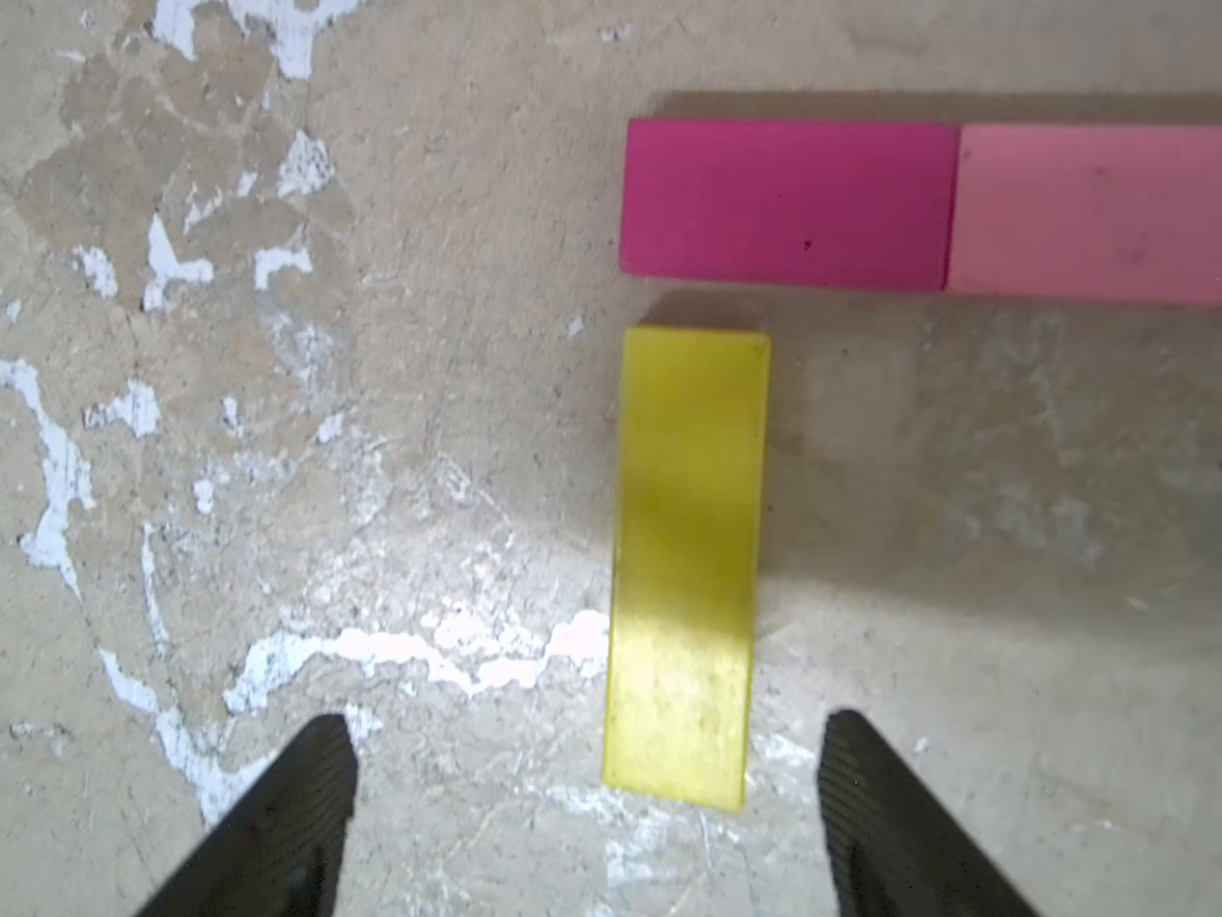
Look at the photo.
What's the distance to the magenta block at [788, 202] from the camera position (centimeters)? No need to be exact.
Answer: 13 centimeters
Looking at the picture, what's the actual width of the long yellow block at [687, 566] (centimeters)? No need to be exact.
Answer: 3 centimeters
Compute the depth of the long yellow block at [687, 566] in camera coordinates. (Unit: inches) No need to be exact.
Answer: 6 inches
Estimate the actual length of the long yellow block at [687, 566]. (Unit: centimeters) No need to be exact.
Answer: 9 centimeters
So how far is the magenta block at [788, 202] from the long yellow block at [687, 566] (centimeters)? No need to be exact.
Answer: 7 centimeters
